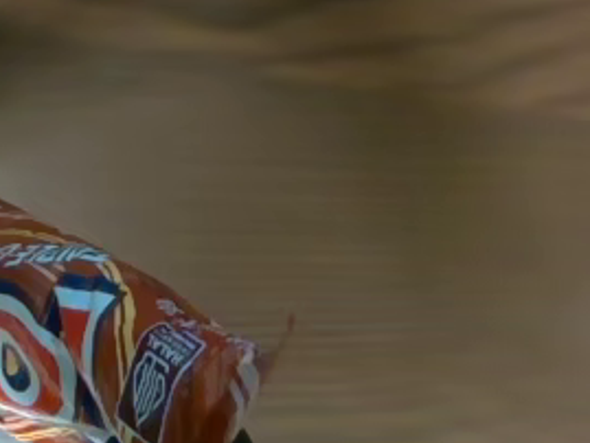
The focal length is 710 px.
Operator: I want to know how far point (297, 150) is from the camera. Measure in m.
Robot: 0.309 meters.
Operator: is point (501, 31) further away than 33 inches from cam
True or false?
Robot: False.
